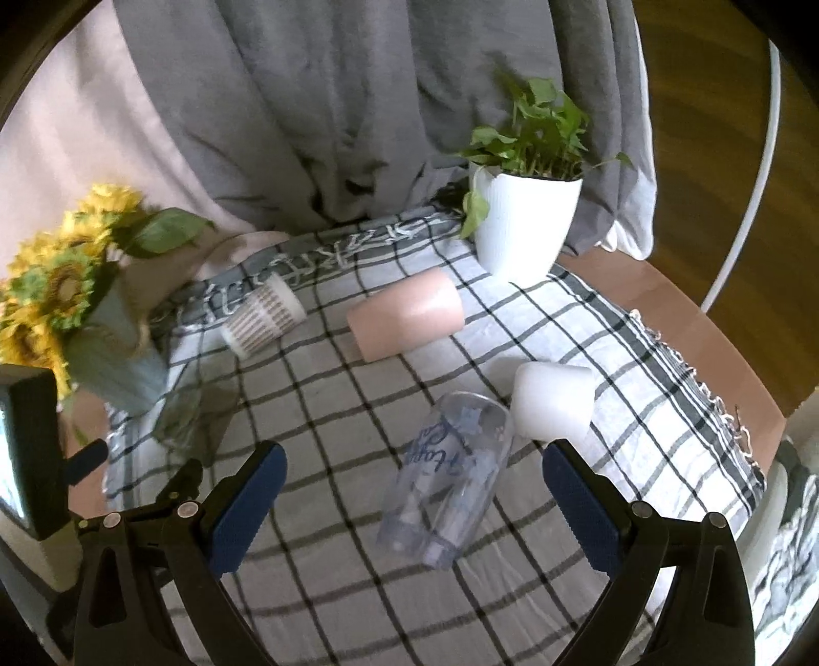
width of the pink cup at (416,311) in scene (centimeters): 6.7
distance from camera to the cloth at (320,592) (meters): 0.185
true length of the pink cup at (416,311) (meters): 0.106
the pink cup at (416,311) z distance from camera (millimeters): 295
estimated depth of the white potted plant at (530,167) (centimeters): 31.5
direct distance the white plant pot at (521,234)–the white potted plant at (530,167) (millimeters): 90
